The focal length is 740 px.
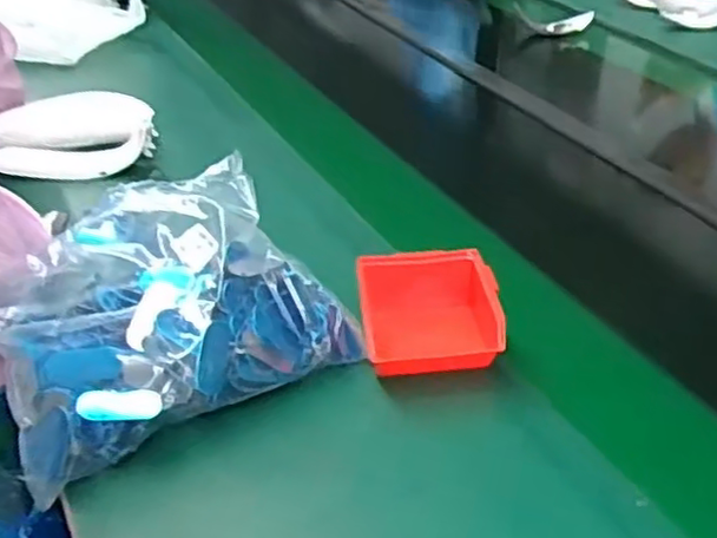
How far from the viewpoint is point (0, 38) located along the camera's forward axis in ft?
3.509

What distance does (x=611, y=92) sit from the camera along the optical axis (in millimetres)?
2106

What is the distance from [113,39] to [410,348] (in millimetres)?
1103

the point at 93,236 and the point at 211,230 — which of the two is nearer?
the point at 211,230

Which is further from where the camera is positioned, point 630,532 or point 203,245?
point 203,245

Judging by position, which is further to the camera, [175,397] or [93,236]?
[93,236]

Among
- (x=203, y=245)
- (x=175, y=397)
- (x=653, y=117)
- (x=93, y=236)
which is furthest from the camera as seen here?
(x=653, y=117)

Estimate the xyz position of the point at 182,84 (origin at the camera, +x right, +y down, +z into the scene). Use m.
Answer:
(-0.288, -0.299, 1.398)

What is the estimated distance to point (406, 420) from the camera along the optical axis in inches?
25.98

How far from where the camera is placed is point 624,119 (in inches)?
85.90

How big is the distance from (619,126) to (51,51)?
145.7cm

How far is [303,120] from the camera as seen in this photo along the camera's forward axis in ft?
5.349

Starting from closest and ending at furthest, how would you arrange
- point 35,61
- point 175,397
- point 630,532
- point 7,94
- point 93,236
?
point 630,532
point 175,397
point 93,236
point 7,94
point 35,61

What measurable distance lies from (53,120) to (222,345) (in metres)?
0.670

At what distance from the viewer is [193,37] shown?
1584 mm

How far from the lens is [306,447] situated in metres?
0.619

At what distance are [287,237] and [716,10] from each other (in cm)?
121.8

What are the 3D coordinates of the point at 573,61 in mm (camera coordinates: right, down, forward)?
(651, -600, 2270)

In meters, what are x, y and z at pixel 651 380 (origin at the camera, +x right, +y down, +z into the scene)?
(0.291, 0.110, 0.692)

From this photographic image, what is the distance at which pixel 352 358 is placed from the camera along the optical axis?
2.298 feet

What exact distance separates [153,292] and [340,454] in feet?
0.660

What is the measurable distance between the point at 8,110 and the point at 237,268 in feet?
1.957

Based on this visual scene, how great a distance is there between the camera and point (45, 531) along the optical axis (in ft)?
2.867
